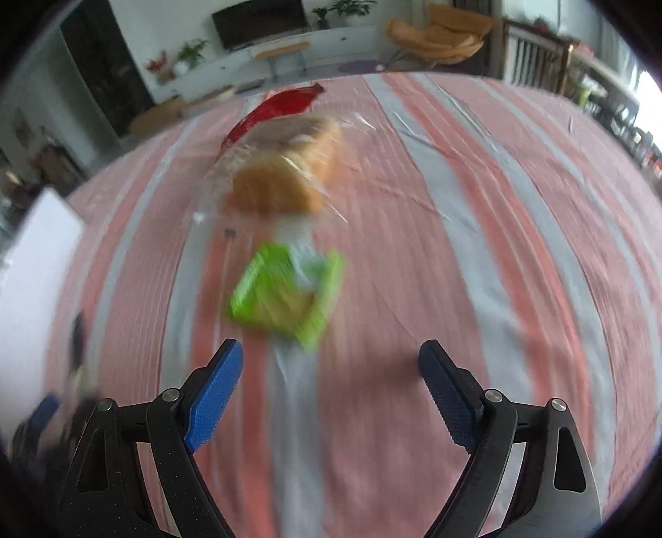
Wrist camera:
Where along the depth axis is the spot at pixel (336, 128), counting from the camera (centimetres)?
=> 15.3
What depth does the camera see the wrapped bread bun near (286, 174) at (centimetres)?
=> 13.7
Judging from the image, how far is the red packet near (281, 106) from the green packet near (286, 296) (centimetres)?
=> 17.8
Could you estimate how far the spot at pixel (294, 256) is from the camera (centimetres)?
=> 14.1
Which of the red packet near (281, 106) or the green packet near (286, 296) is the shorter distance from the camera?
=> green packet
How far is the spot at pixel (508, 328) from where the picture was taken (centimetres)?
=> 10.8
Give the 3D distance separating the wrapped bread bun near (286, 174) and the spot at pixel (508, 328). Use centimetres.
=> 14.9
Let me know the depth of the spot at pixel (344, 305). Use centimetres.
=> 13.1
